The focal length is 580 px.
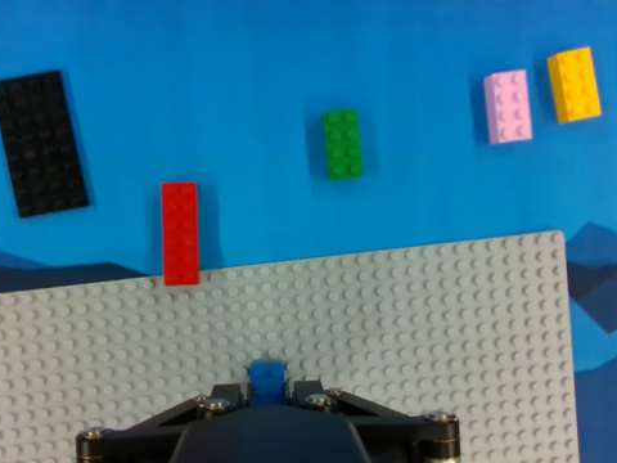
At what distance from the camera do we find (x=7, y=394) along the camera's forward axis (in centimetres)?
26.8

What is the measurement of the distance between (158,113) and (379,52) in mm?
109

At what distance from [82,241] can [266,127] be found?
103 millimetres

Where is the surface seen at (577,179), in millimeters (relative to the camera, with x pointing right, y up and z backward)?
(132, 25, -295)

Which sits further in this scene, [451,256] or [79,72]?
[451,256]

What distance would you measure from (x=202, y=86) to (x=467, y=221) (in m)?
0.144

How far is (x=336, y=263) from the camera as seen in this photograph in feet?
0.926

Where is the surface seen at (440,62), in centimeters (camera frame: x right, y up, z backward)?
(6.3, 8.1, -28.5)

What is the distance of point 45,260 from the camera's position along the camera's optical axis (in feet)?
0.882

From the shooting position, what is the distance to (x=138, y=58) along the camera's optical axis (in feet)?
0.882

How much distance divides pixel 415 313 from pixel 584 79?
13.6cm

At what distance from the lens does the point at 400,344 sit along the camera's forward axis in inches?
11.34

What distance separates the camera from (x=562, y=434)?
0.299m

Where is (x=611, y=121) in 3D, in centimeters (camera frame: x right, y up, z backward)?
(14.8, 5.4, -29.6)

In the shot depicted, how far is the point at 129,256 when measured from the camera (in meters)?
0.273

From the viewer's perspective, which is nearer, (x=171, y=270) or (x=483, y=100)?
(x=171, y=270)

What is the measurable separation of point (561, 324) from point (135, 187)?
0.219 metres

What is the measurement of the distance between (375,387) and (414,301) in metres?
0.046

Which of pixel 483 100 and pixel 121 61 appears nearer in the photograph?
pixel 121 61

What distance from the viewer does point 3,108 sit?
0.260 metres

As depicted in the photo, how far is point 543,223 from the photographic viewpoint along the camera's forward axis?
295mm
